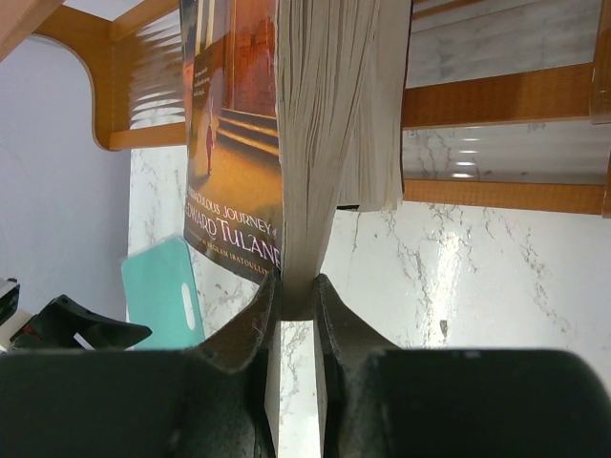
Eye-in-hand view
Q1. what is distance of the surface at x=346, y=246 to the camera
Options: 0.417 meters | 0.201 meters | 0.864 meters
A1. 0.417 meters

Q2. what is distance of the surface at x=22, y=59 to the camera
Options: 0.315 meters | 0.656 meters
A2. 0.656 meters

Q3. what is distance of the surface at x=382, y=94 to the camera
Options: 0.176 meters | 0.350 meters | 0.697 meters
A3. 0.176 meters

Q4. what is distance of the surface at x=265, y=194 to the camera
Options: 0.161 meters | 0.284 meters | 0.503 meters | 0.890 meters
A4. 0.161 meters

